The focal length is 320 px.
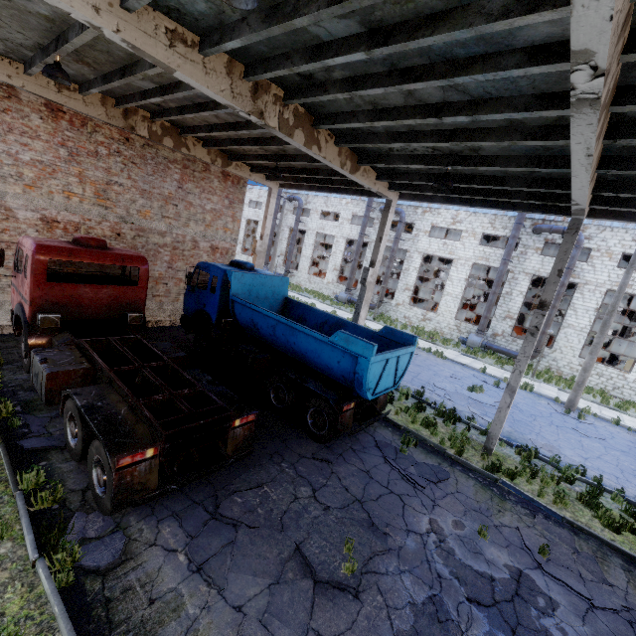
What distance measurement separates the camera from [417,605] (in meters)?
5.18

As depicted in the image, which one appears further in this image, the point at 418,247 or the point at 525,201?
the point at 418,247

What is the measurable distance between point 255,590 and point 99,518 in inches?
113

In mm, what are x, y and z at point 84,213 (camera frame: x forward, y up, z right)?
(11523, 3799, -8445)

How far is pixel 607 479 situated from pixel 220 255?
58.6ft

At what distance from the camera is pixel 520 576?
615 cm

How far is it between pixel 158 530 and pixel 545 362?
2765 centimetres

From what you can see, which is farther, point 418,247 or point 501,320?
point 418,247

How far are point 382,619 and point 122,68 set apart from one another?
1253 cm

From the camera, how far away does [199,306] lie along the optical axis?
12.1m

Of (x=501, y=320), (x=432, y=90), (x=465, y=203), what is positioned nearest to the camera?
(x=432, y=90)

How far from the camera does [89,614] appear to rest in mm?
4125

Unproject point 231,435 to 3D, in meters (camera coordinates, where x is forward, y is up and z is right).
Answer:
(6.60, -2.44, -1.81)

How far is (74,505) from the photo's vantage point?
18.1ft

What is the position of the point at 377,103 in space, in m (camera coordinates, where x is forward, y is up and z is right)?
(6.93, 4.66, 1.29)

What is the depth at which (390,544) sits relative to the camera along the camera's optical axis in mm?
6199

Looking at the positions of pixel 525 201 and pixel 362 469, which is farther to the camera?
pixel 525 201

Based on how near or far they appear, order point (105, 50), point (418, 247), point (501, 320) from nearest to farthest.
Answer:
point (105, 50), point (501, 320), point (418, 247)

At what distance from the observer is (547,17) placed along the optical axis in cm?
349

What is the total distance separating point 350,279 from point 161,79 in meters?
26.6

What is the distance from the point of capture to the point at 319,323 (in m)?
11.9

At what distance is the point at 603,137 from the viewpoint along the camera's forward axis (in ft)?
18.1

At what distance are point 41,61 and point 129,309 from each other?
642 centimetres
